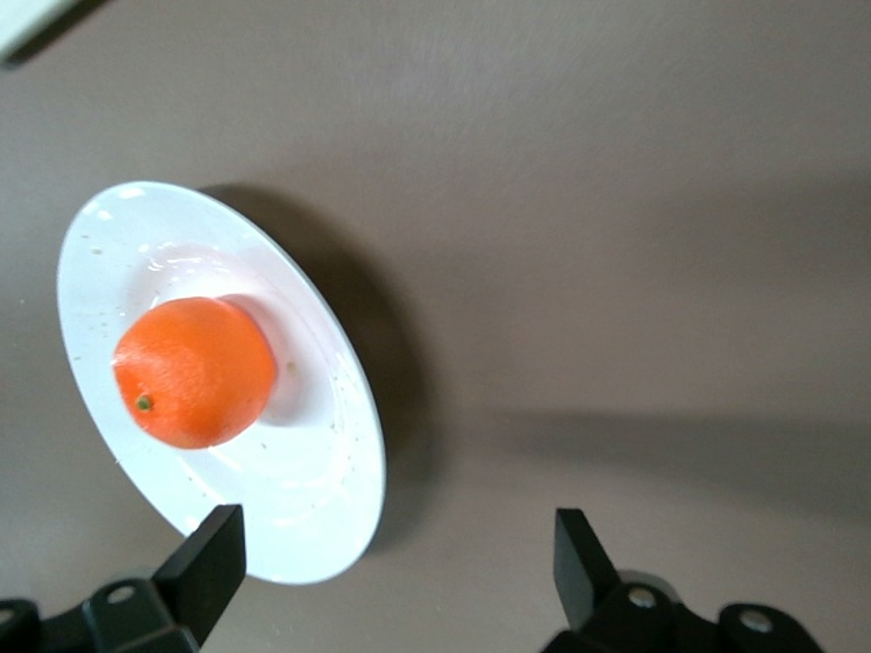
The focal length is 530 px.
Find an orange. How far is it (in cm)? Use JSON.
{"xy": [195, 363], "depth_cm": 23.5}
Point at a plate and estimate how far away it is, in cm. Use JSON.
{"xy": [150, 244], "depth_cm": 26.9}
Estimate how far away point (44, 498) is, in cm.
50.2
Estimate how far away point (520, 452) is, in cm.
23.4
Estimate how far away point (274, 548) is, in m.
0.30
